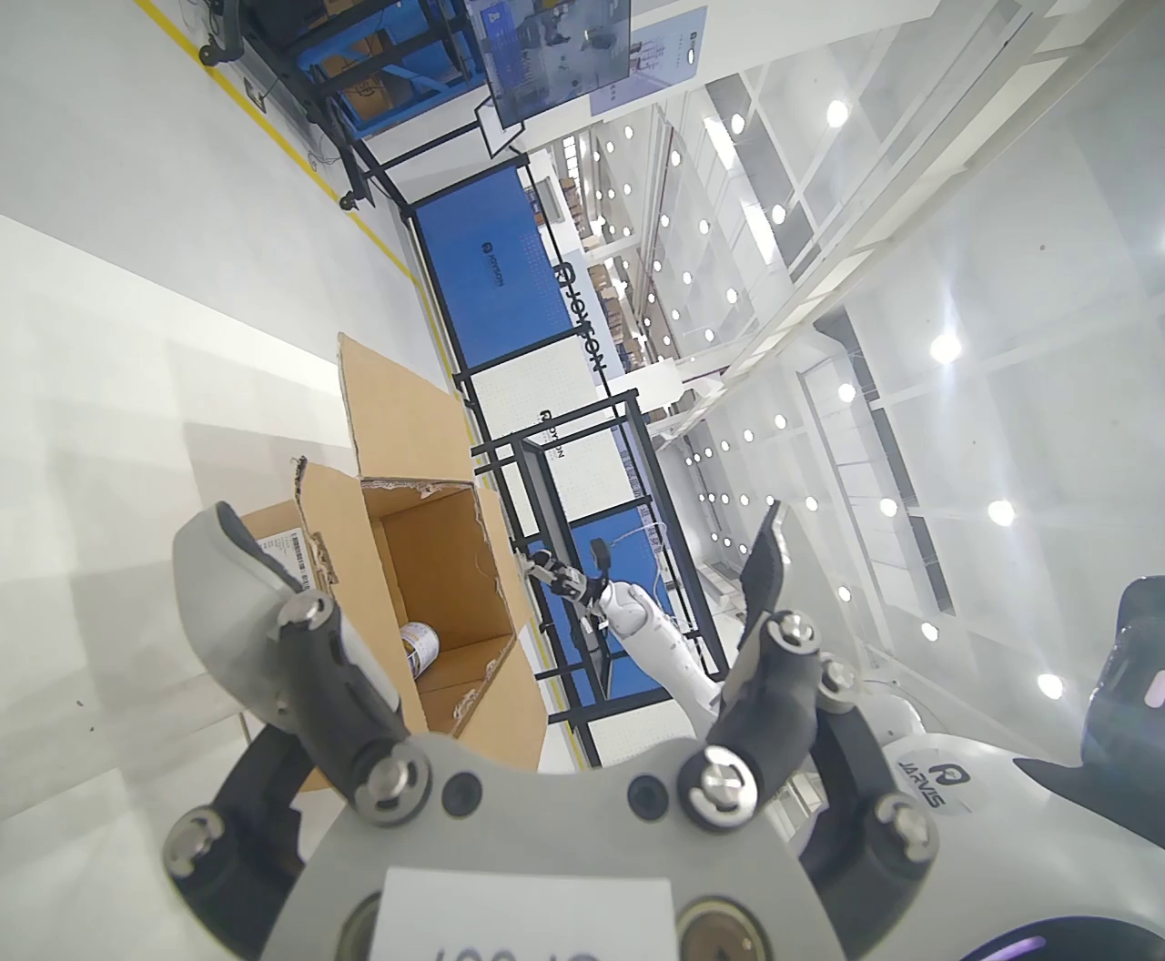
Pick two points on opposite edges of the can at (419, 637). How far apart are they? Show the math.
True span ≈ 5.8 cm
Endpoints: (415, 621), (428, 667)
Span in the image = √((428 − 415)² + (667 − 621)²) = 48 px
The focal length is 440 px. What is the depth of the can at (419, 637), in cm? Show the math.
Distance from the camera = focal length × true span / span in the image = 440 × 5.8 / 48 = 53.2 cm
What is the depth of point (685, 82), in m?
3.06
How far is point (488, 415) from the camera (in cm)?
345.7
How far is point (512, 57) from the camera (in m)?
2.15
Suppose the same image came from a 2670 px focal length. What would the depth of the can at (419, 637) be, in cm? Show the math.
Distance from the camera = focal length × true span / span in the image = 2670 × 5.8 / 48 = 322.6 cm
